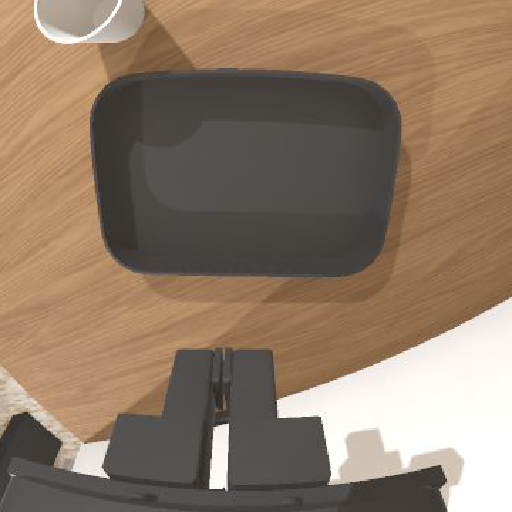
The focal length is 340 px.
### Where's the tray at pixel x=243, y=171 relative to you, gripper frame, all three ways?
Right by 0.3cm / up by 0.4cm / forward by 26.1cm

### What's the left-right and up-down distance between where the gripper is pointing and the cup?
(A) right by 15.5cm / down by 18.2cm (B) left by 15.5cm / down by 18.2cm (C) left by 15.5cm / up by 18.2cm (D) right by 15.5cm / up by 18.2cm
(C) left by 15.5cm / up by 18.2cm

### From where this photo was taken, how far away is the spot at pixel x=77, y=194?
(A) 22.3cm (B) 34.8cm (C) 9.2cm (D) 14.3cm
(B) 34.8cm

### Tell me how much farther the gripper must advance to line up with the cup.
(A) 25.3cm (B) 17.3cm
(A) 25.3cm

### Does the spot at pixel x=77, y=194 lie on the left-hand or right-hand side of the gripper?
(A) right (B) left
(B) left

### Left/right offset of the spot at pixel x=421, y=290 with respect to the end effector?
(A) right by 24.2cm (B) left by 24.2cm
(A) right by 24.2cm

